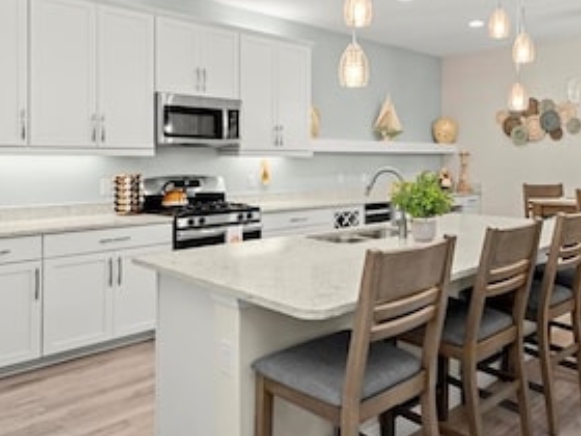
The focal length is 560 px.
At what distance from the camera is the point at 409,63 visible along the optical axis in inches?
261

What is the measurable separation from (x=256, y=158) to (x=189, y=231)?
4.55 ft

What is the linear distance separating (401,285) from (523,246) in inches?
30.5

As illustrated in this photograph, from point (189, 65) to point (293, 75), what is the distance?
42.5 inches

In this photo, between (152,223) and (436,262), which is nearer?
(436,262)

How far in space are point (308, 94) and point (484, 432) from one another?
140 inches

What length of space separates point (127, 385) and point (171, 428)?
3.29ft

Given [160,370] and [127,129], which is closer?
[160,370]

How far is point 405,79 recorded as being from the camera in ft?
21.7

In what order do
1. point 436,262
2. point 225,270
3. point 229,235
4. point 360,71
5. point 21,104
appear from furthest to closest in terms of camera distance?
point 229,235
point 21,104
point 360,71
point 225,270
point 436,262

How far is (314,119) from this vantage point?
18.7 feet

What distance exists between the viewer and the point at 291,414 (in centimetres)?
213

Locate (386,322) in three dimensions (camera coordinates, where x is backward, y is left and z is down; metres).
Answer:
(-1.69, -0.30, 0.31)

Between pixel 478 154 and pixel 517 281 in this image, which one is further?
pixel 478 154

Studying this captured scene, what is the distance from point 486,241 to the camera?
1.98 metres

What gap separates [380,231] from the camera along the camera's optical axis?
3.17 metres

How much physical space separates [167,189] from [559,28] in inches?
163

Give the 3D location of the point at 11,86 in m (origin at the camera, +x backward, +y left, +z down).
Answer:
(-3.69, 1.66, -0.83)

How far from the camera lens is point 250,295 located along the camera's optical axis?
5.94ft

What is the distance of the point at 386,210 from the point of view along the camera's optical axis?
5.68m

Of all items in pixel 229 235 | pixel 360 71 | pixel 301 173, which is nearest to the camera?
pixel 360 71

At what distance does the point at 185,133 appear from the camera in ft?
14.7

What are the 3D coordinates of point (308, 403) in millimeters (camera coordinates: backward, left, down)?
(-1794, -72, 556)
